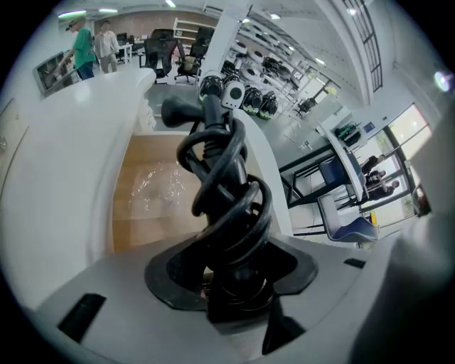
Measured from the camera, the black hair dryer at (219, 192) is 8.2 centimetres away.
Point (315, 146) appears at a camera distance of 254.3 centimetres.
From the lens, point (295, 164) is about 102.7 centimetres away.
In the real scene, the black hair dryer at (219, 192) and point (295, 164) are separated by 119.8 centimetres, point to point.
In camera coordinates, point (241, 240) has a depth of 7.9 centimetres.
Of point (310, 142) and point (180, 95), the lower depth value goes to point (180, 95).
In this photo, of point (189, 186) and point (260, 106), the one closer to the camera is point (189, 186).
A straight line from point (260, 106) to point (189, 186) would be 202.2 centimetres long.
